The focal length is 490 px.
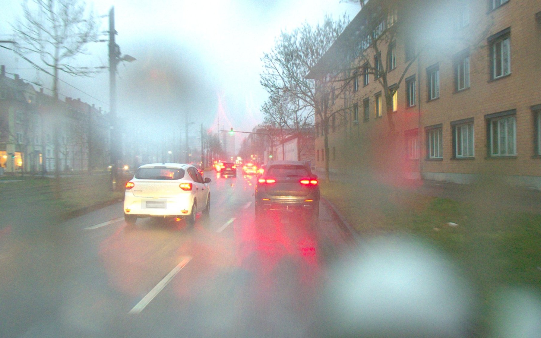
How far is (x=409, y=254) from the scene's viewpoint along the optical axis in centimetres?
763

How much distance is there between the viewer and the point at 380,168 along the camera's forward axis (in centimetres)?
4119

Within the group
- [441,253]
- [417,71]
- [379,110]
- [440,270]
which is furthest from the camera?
[379,110]

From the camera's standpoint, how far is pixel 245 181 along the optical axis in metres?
13.2

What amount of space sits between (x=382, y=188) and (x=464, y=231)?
13.2 meters

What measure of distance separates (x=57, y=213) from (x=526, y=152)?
1829 centimetres

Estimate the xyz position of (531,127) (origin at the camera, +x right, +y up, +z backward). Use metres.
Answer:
(10.85, 1.64, -20.28)

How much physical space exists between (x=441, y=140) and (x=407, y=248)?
23670mm

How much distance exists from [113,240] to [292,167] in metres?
4.91

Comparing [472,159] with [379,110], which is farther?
[379,110]

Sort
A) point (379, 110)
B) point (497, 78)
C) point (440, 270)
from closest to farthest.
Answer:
point (440, 270) → point (497, 78) → point (379, 110)

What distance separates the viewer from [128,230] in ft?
36.4

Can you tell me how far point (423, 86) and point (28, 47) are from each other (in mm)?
23581

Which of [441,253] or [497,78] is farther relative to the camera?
[497,78]

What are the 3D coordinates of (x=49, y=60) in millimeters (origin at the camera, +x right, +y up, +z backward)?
(-7751, 3631, -17023)

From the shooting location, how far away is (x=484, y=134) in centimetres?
2407

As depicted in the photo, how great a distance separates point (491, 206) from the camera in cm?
1306

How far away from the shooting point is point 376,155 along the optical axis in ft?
140

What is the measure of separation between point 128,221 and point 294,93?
20.4 metres

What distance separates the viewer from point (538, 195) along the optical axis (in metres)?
17.0

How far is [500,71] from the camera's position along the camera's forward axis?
77.2 feet

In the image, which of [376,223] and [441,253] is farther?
[376,223]

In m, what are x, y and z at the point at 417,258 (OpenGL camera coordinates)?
(2.20, -1.27, -7.29)
